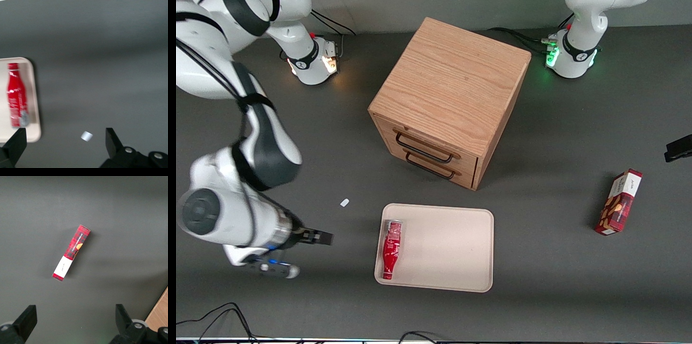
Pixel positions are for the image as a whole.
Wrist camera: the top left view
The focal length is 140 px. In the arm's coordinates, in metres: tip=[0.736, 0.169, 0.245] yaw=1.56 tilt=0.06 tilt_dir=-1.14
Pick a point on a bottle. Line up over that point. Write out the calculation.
Bottle: at (17, 96)
Going straight down, the gripper lands at: (74, 89)
Offset right in the picture ~ -0.152 m
Offset up in the picture ~ -0.010 m
Picture right, in the arm's axes = (cos(yaw), sin(yaw)) = (cos(1.56), sin(1.56)) = (0.011, 1.000)
Picture up, in the arm's axes = (-sin(yaw), cos(yaw)) = (-1.000, 0.011)
Move = offset right * picture right + offset up * picture up = -0.152 * (0.011, 1.000) + (-0.010) * (-1.000, 0.011) = (0.008, -0.152) m
Target = tip + move = (0.736, 0.169) + (0.008, -0.152) = (0.744, 0.017) m
Distance to move = sqrt(0.008**2 + (-0.152)**2) = 0.152 m
Lined up before moving (within 0.02 m)? 0.152 >= 0.02, so no
